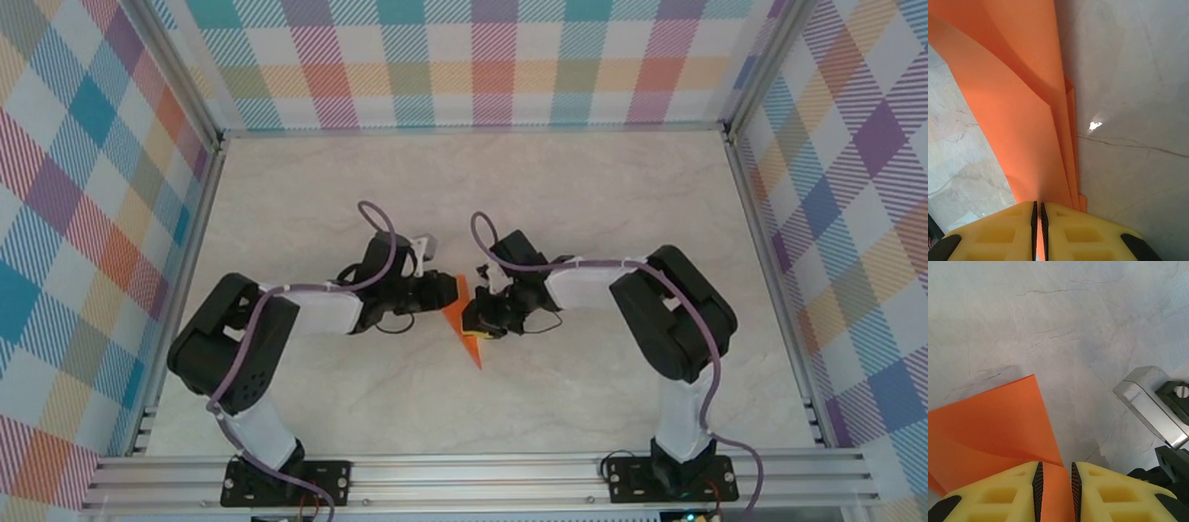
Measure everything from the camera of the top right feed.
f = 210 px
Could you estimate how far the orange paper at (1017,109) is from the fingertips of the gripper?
0.047 metres
